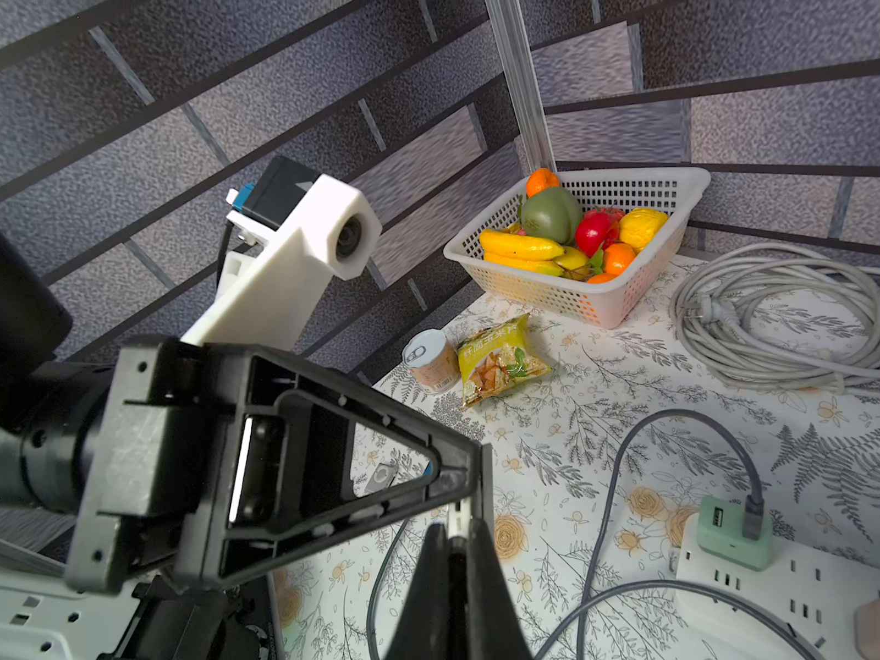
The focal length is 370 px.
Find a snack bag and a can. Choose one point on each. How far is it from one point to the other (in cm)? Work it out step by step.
Snack bag: pixel (496, 361), depth ≈ 50.8 cm
Can: pixel (430, 358), depth ≈ 53.9 cm
Difference across the image ≈ 9.2 cm
Depth difference = 53.9 - 50.8 = 3.1 cm
Total distance = √(difference across the image² + depth difference²) = √(9.2² + 3.1²) = 9.7 cm
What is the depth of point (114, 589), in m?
0.095
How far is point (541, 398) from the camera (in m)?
0.490
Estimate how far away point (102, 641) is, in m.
0.284
